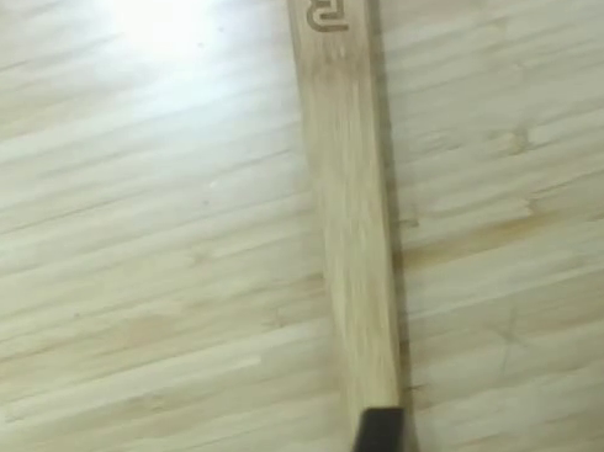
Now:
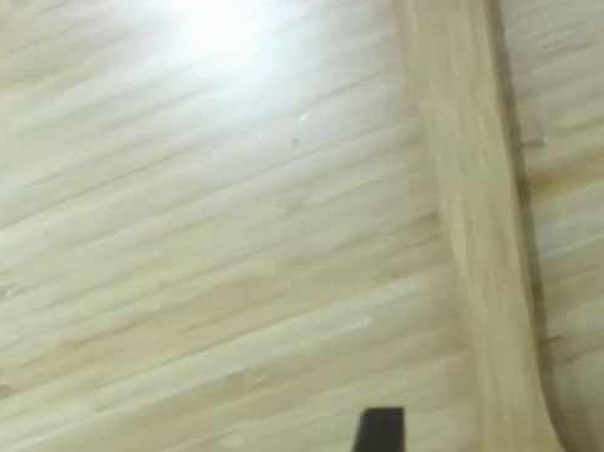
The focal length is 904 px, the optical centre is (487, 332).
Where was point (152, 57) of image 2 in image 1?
[85, 120]
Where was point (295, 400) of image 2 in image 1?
[188, 423]
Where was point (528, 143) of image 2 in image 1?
[404, 222]
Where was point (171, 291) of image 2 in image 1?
[86, 321]
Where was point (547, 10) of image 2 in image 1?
[428, 114]
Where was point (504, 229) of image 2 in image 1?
[378, 293]
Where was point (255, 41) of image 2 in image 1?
[177, 115]
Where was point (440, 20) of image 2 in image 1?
[336, 116]
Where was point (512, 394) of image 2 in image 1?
hidden
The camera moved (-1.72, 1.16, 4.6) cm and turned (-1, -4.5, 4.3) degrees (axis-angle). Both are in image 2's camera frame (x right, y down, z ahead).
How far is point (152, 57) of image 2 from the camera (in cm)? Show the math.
Same point in image 1: (85, 120)
Lens distortion: small
Corrected for the turn = (85, 120) rotated by (1, 4.5, -4.3) degrees = (151, 138)
Parallax in y = 138 - 57 = 81 px
Pixels from centre = 138 - 332 = -194 px
Depth = (focal length × move down - pixels from centre × move ahead) / parallax = (904 × 1.16 - (-194) × 4.6) / 81 = (1048.64 - (-892.4)) / 81 = 1941.04 / 81 = 24.0 cm
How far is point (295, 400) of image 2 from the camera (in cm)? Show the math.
Same point in image 1: (188, 423)
Lens distortion: small
Corrected for the turn = (188, 423) rotated by (1, 4.5, -4.3) degrees = (272, 424)
Parallax in y = 424 - 400 = 24 px
Pixels from centre = 424 - 332 = 92 px
Depth = (focal length × move down - pixels from centre × move ahead) / parallax = (904 × 1.16 - 92 × 4.6) / 24 = (1048.64 - 423.2) / 24 = 625.44 / 24 = 26.1 cm
